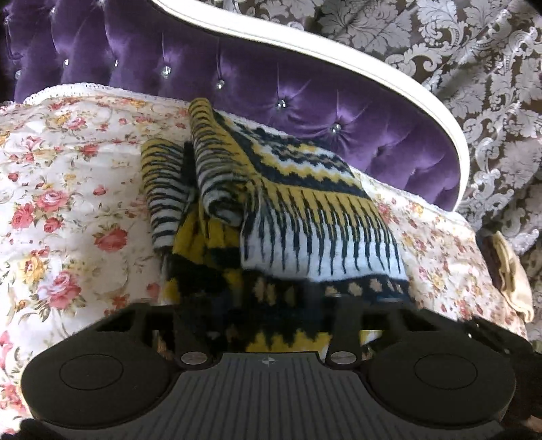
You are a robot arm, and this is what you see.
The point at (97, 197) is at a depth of 17.4 centimeters.
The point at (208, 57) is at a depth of 31.1 centimeters.
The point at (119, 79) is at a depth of 30.2 centimeters.
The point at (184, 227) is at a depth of 16.0 centimeters.
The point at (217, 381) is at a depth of 5.1 centimeters.
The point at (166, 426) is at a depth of 3.6 centimeters.
